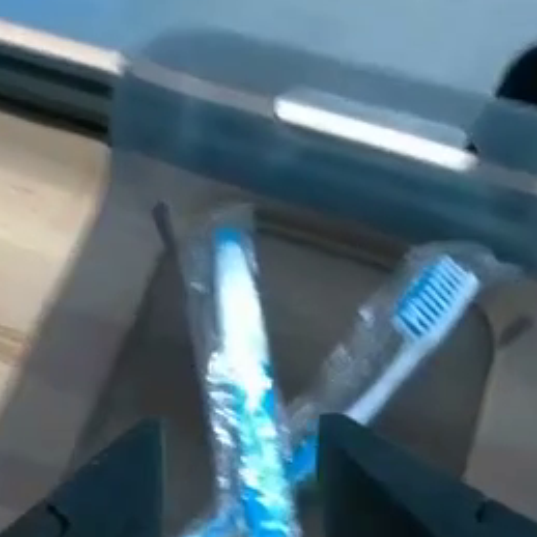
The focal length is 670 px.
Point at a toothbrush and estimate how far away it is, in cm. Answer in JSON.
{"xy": [241, 363], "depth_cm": 20.0}
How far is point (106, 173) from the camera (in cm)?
26.2
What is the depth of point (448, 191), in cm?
19.6
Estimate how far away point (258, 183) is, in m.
0.213
